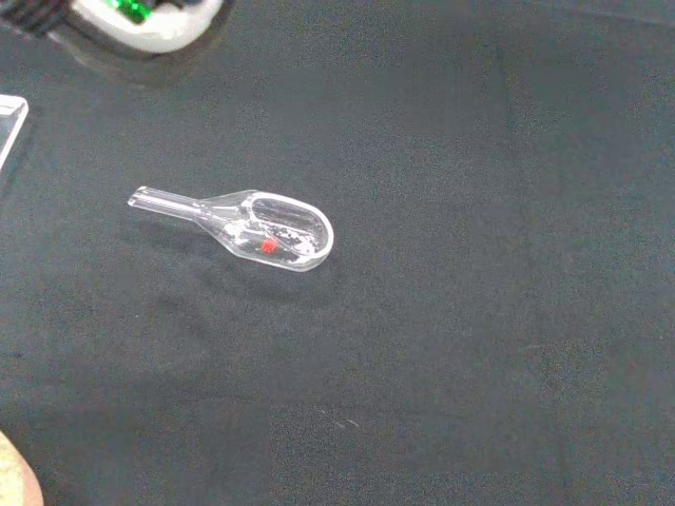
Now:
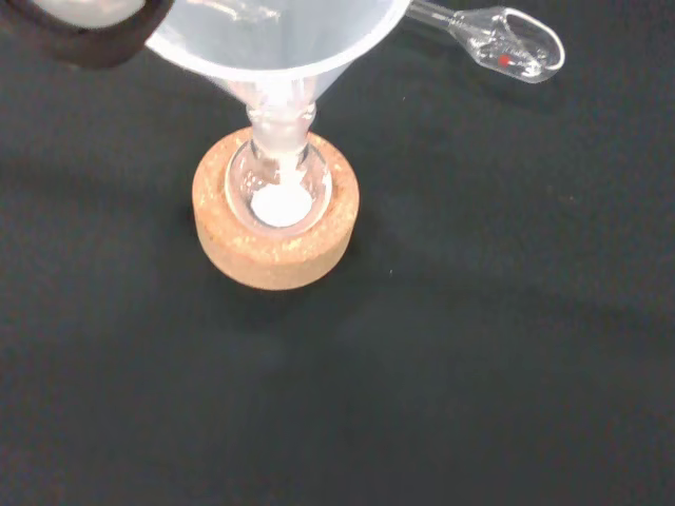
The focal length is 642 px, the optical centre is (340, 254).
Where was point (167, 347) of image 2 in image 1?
out of view
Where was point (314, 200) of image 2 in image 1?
out of view
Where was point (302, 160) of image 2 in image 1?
out of view
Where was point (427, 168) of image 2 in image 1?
[163, 414]
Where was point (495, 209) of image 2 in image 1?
[253, 457]
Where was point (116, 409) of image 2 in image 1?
out of view
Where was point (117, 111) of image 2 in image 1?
out of view
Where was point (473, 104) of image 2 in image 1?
[227, 312]
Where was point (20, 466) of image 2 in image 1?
out of view
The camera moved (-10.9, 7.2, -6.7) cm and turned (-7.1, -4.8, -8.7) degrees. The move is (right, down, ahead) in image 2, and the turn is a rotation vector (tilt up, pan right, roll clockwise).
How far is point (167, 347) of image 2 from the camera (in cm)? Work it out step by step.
Match in image 1: out of view, so can't triangulate
Depth by eye ≈ 29.3 cm
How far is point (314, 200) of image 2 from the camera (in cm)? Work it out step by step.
Match in image 1: out of view, so can't triangulate
Depth by eye ≈ 30.0 cm
